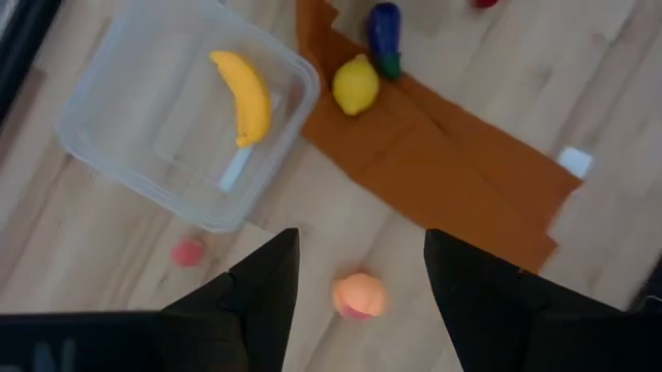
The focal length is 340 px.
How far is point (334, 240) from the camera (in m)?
0.369
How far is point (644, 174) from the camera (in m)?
0.401
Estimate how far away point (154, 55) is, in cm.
32.6
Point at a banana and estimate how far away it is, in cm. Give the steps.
Location: (246, 84)
Edge pixels: (232, 52), (259, 140)
Size in the image = √((259 − 232)² + (140 − 52)²) = 92 px
True size ≈ 8.4 cm
Distance = focal length × true size / size in the image = 340 × 8.4 / 92 = 31.0 cm
